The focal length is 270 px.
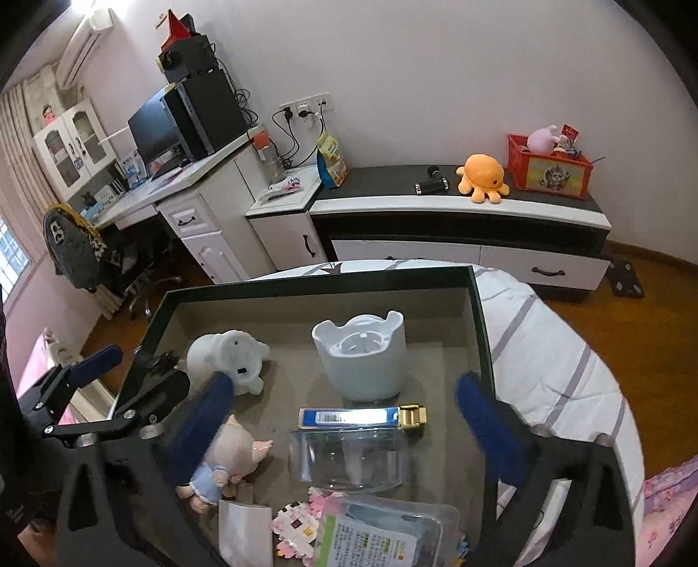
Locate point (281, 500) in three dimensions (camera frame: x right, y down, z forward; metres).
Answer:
(-0.043, 0.137, 0.141)

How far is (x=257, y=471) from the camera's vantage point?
157mm

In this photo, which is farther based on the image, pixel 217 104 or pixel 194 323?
pixel 217 104

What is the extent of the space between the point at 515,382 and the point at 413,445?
0.275 ft

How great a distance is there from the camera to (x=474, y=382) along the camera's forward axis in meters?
0.10

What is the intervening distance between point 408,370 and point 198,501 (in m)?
0.18

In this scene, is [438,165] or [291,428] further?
[438,165]

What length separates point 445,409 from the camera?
0.523 feet

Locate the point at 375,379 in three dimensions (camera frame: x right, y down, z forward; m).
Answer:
(0.019, 0.048, 0.155)

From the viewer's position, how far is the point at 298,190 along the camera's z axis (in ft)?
3.43

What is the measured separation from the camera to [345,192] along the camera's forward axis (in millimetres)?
1012

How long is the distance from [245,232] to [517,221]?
42.10 inches

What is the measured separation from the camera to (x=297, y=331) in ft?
0.75

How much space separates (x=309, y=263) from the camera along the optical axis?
4.000 feet

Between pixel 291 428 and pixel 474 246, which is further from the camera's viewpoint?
pixel 474 246

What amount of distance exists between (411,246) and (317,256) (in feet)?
1.36

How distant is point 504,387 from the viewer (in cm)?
15.5
